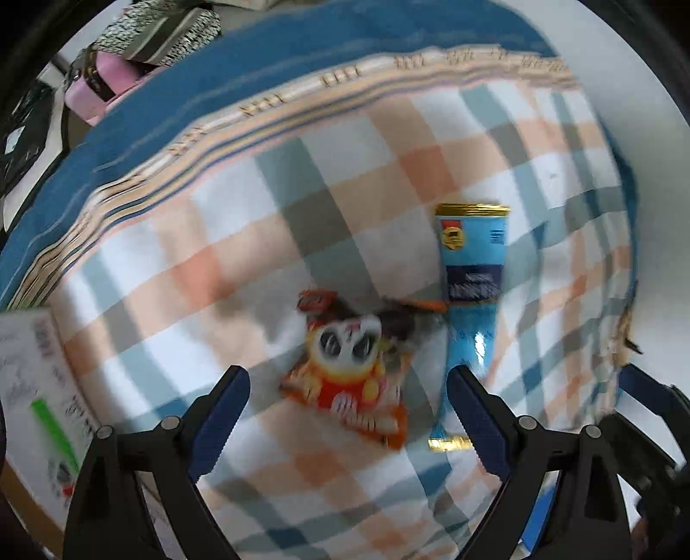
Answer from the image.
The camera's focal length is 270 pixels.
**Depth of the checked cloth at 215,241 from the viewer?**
It's roughly 12 centimeters from the lens.

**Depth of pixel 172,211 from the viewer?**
It's roughly 11 centimeters from the lens.

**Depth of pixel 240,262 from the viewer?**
It's roughly 12 centimeters from the lens.

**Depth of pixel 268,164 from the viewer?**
It's roughly 12 centimeters from the lens.

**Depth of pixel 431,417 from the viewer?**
It's roughly 15 centimeters from the lens.

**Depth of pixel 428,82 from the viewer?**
It's roughly 11 centimeters from the lens.

